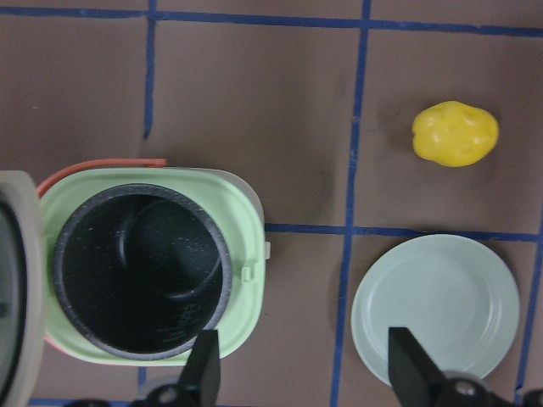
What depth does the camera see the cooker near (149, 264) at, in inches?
roughly 15.8 inches
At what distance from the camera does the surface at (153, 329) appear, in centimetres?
roughly 33.0 centimetres
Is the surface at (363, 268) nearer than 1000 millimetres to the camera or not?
yes
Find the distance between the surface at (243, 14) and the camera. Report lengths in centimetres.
roughly 44.4 centimetres
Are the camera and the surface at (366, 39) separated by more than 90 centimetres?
no
